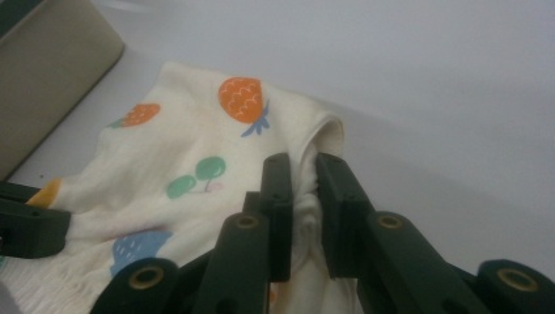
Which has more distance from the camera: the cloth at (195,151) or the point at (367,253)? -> The cloth at (195,151).
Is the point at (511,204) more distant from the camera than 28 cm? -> No.
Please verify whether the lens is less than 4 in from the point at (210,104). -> No.
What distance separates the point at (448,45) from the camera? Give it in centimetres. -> ~17.2 cm.
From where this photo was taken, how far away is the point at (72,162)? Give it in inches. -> ~9.2 in.
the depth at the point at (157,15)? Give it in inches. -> ~12.1 in.
